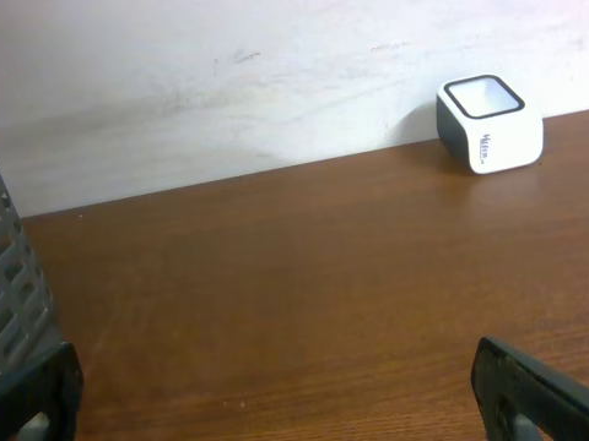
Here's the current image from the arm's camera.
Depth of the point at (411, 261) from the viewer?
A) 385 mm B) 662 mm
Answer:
A)
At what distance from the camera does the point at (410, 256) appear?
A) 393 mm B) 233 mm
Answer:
A)
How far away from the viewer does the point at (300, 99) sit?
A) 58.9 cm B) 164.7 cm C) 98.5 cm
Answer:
A)
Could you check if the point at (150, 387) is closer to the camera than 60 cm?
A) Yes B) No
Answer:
A)
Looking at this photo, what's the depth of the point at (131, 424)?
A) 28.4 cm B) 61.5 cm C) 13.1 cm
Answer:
A)
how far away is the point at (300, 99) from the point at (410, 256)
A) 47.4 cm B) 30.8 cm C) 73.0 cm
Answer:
B)
